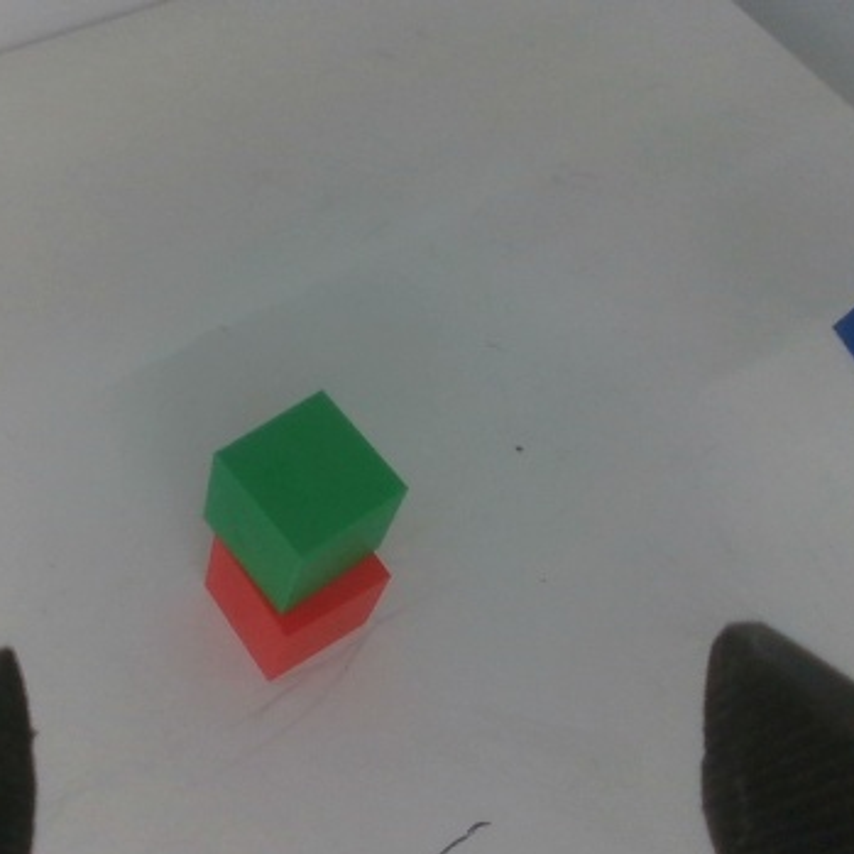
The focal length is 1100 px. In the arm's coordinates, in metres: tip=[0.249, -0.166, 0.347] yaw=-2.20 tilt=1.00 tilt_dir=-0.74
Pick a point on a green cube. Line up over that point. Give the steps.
Green cube: pixel (304, 485)
Where the gripper would land: below the image
Error right in the image ≈ 0.017 m
Error up in the image ≈ 0.163 m
Image right, in the arm's axes = (cos(yaw), sin(yaw)) = (cos(-2.20), sin(-2.20)) = (-0.589, -0.808)
Image up, in the arm's axes = (-sin(yaw), cos(yaw)) = (0.808, -0.589)
Move = error right × image right + error up × image up = 0.017 × (-0.589, -0.808) + 0.163 × (0.808, -0.589) = (0.122, -0.110) m
Target = tip + move = (0.249, -0.166) + (0.122, -0.110) = (0.371, -0.276) m
Length of the move = √(0.122² + (-0.110)²) = 0.164 m
Lined up already (within 0.02 m)? 0.164 ≥ 0.02, so no
